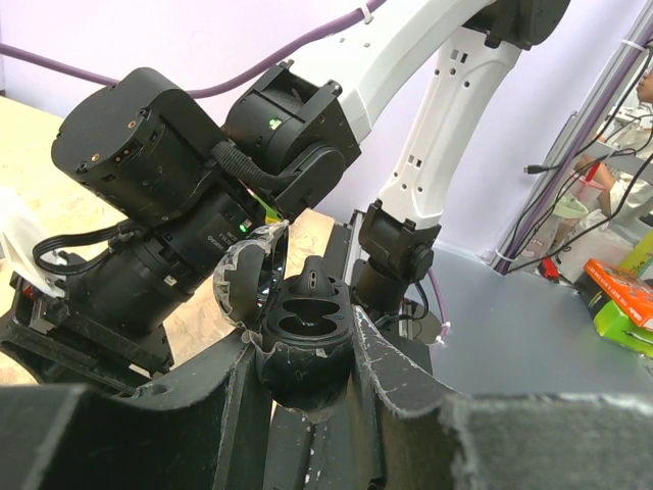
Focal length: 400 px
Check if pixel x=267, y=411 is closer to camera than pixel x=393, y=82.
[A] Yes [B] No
A
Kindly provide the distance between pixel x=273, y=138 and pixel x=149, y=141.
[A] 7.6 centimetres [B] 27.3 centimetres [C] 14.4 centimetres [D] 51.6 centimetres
A
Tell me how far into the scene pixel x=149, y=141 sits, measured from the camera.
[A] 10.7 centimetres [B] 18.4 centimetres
B
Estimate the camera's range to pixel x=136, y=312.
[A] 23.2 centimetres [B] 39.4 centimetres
A
